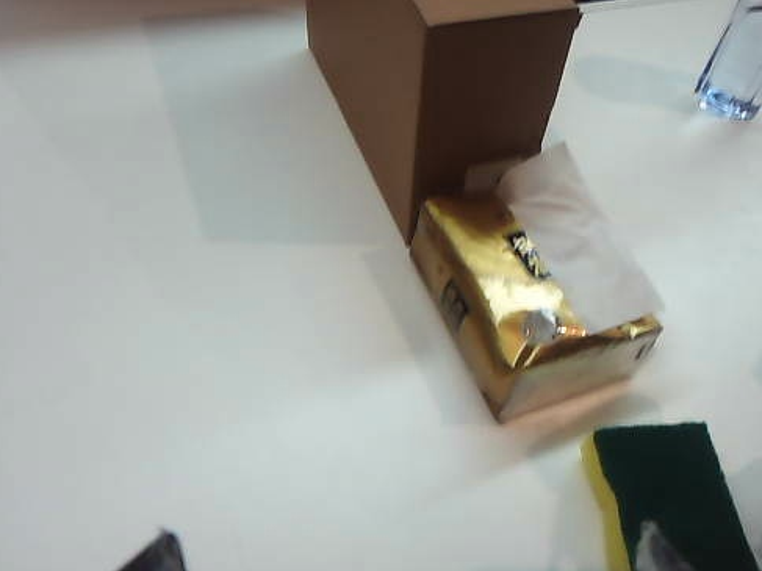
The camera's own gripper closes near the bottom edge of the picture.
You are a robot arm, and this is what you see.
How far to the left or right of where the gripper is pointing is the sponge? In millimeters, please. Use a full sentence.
To be in line with the sponge, the fingertips should slide 102 mm right.
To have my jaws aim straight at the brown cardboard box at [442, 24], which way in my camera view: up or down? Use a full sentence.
The gripper, to aim squarely at the brown cardboard box at [442, 24], must move in the image up.
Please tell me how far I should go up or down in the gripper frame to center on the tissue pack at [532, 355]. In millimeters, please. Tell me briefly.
The gripper should go 142 mm down.
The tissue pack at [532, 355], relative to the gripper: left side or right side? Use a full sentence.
Measured against the claw, the tissue pack at [532, 355] lies right.
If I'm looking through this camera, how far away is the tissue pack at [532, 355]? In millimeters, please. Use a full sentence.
The camera sees the tissue pack at [532, 355] at a depth of 379 mm.
